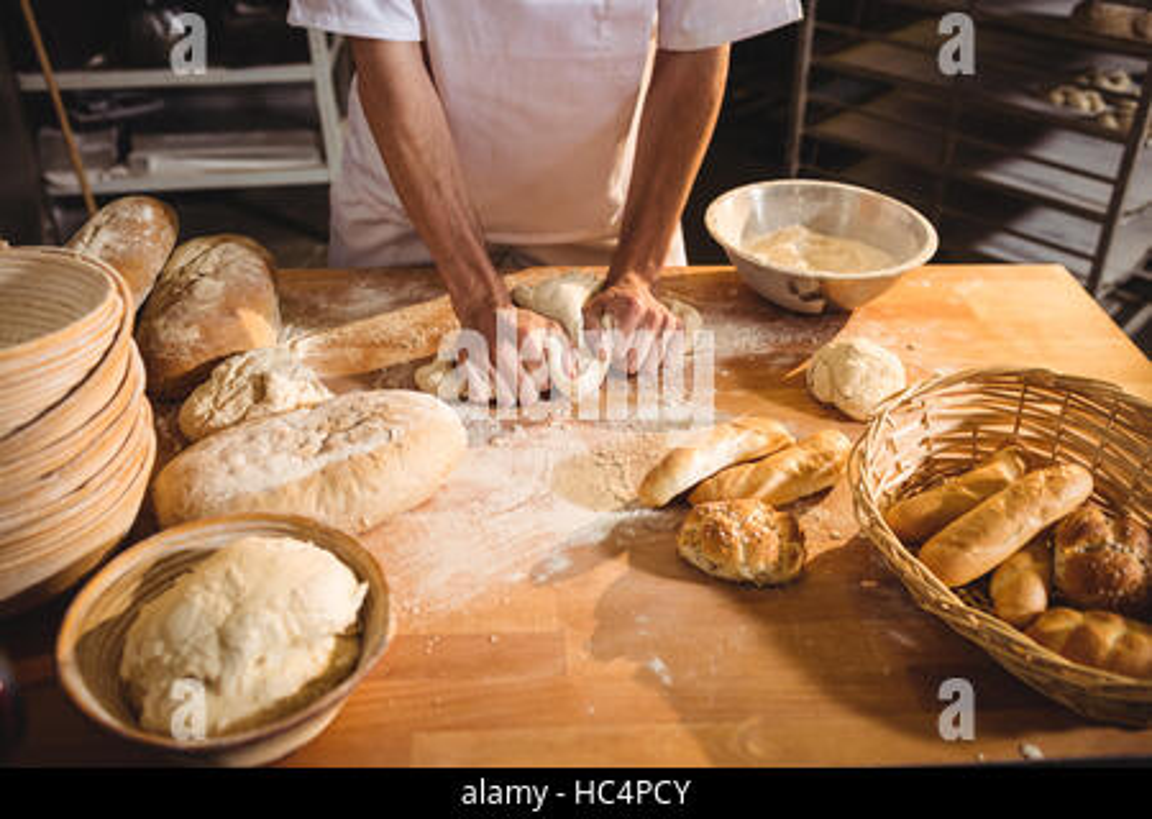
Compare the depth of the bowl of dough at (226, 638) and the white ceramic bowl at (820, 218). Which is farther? white ceramic bowl
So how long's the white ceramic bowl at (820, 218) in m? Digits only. 0.254
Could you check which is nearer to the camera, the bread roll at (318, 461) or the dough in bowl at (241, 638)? dough in bowl
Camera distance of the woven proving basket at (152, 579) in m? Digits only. 0.911
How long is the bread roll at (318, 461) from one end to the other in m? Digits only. 0.259
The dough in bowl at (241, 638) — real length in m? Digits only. 0.173
